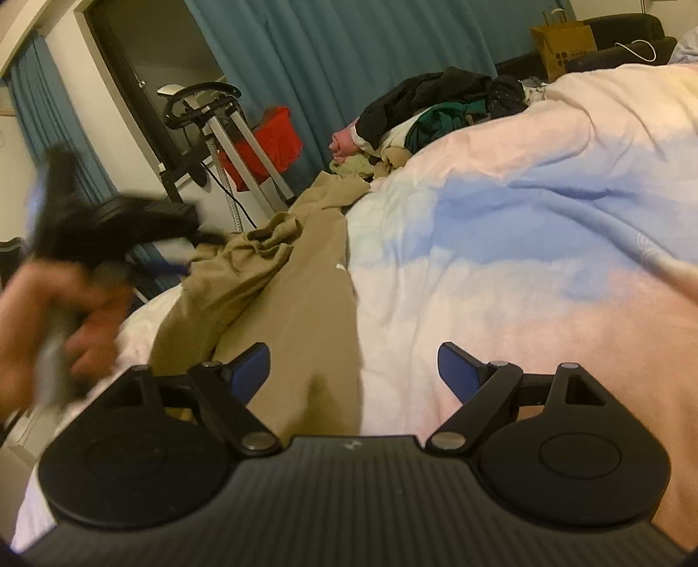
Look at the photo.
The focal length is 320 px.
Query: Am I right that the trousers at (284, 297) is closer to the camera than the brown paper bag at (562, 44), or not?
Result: Yes.
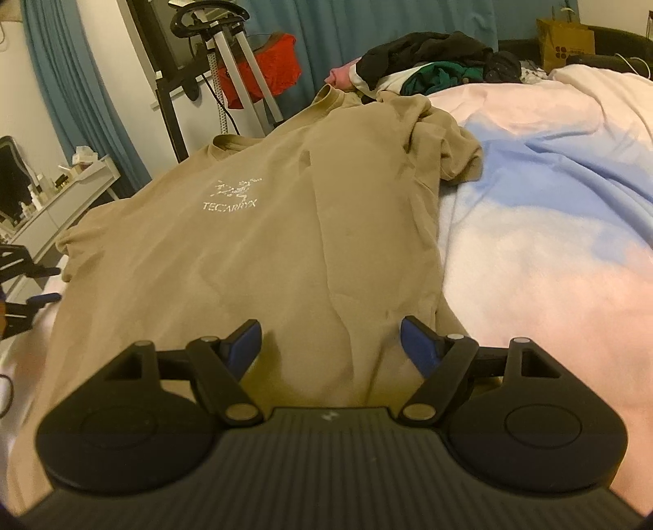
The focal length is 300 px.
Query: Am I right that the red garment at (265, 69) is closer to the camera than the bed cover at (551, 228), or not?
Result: No.
